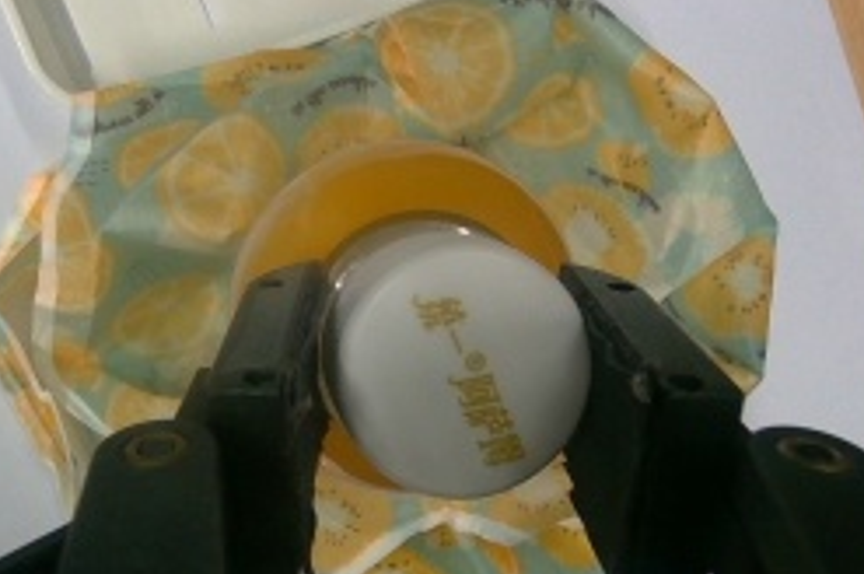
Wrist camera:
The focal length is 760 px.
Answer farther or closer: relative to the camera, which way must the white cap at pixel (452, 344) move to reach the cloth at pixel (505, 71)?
farther

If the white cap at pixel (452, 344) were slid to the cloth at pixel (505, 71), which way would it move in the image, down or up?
up

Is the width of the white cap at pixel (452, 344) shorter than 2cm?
no

